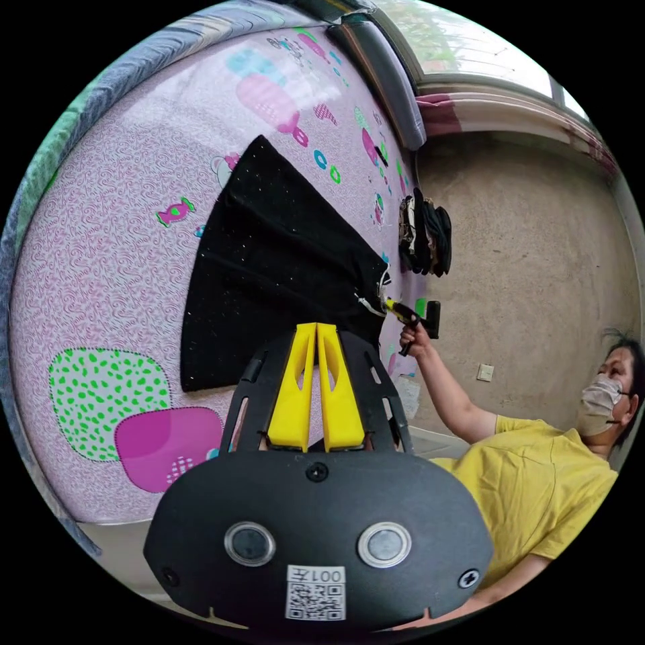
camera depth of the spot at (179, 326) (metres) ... 0.165
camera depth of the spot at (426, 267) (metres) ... 0.825
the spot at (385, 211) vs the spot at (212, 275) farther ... spot at (385, 211)
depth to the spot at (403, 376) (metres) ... 1.193
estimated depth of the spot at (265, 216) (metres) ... 0.215
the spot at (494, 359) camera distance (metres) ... 0.865
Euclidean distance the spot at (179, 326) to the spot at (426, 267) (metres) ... 0.974
